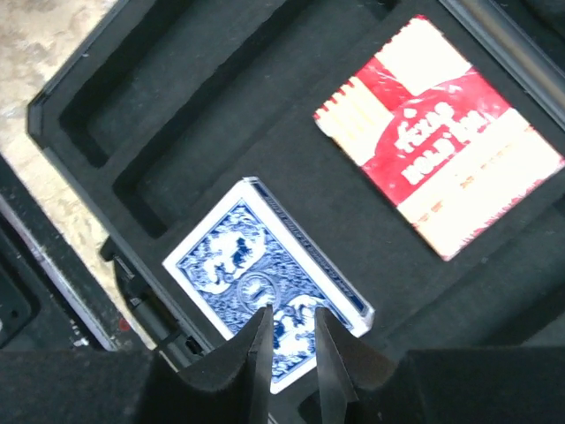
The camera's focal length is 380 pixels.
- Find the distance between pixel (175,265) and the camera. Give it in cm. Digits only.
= 20.3
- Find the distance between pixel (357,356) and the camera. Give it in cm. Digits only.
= 8.5
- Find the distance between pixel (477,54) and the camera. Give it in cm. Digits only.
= 16.7
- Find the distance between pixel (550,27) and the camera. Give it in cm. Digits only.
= 16.3
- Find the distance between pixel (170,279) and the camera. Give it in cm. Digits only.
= 21.0
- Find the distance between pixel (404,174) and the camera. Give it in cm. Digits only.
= 17.1
